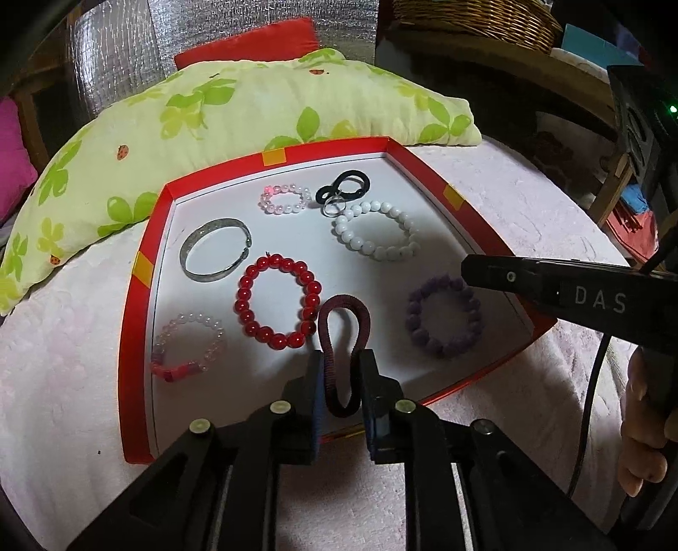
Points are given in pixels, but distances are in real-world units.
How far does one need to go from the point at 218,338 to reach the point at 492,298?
0.191 meters

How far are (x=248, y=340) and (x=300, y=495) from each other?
9.4cm

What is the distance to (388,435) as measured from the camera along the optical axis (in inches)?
2.79

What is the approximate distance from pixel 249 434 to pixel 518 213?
338mm

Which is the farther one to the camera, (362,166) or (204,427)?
(362,166)

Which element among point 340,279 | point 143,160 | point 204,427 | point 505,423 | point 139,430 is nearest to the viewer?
point 204,427

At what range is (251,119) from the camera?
0.762ft

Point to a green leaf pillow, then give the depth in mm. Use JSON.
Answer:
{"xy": [237, 110], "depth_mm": 225}

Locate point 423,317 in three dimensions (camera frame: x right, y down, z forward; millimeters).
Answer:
(54, 17, 159)

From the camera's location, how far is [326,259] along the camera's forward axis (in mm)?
184

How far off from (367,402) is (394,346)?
6.7 cm

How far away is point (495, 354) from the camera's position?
0.469 feet

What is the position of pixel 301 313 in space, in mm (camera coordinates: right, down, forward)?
(-23, 14, 158)

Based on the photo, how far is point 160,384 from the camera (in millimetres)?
127

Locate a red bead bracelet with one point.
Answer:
(276, 301)

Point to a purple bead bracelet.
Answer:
(443, 316)

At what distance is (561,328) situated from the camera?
0.511 feet

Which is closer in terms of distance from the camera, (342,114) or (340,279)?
(340,279)

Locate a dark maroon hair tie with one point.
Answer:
(344, 321)

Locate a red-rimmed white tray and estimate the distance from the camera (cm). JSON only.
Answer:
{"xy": [140, 271], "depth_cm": 15.5}

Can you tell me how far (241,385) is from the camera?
13.1cm

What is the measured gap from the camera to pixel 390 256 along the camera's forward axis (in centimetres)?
18.3
